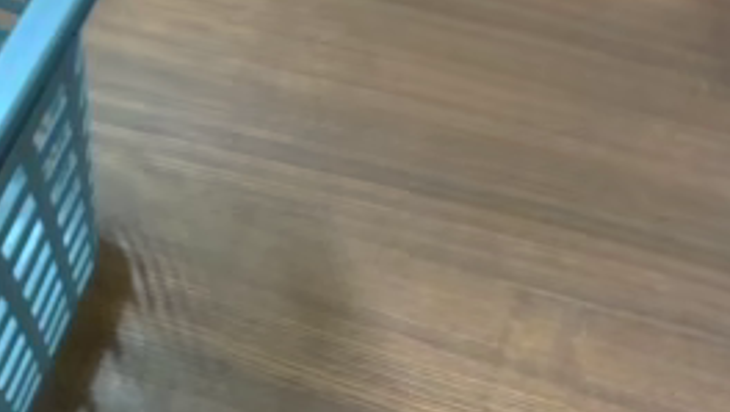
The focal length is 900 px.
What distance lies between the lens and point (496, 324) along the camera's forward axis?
1.757ft

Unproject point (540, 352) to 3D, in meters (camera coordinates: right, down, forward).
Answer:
(0.099, 0.085, 0.531)

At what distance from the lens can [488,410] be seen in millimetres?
511

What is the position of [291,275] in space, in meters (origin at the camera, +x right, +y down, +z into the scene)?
(-0.045, 0.041, 0.536)

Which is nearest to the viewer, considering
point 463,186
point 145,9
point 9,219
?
point 9,219

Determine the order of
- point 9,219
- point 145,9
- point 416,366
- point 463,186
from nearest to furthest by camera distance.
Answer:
point 9,219
point 416,366
point 463,186
point 145,9

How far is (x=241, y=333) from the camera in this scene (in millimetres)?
515

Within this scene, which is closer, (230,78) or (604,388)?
(604,388)

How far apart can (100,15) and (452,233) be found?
0.925 feet

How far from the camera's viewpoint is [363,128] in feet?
1.93

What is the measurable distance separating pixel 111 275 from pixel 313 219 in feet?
0.42

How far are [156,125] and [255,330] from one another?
0.508ft

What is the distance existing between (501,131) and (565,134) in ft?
0.13

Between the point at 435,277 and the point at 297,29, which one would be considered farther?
the point at 297,29

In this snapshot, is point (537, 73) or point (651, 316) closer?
point (651, 316)

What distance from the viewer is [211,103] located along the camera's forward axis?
0.59 metres

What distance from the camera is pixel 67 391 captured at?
0.49 metres

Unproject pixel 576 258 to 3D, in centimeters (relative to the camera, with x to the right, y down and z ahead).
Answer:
(12.4, 3.2, 56.2)

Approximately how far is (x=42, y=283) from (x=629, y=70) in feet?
1.37

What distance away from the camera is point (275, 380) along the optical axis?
504 mm

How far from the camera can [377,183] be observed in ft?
1.87

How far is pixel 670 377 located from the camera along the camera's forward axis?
533 millimetres

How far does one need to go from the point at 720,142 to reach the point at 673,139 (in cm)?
3.0
